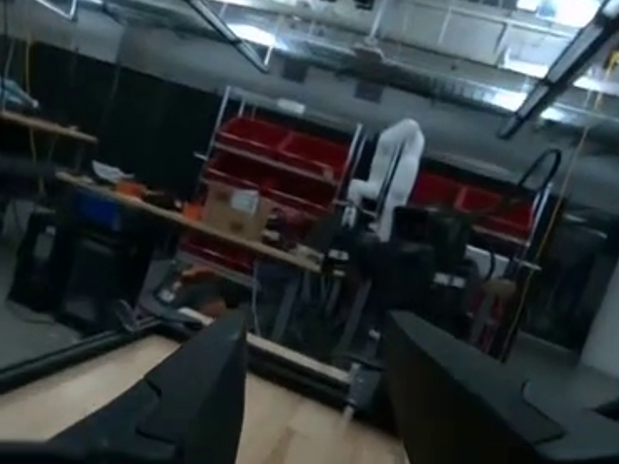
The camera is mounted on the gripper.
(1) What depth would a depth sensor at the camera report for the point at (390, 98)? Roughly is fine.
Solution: Approx. 4.7 m.
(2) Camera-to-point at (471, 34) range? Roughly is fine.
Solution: Approx. 4.2 m.
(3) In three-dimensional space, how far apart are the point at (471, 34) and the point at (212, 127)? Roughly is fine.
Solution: Approx. 2.1 m.
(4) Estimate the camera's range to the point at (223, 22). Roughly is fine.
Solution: Approx. 4.7 m.
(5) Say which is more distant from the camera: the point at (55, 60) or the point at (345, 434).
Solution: The point at (55, 60).
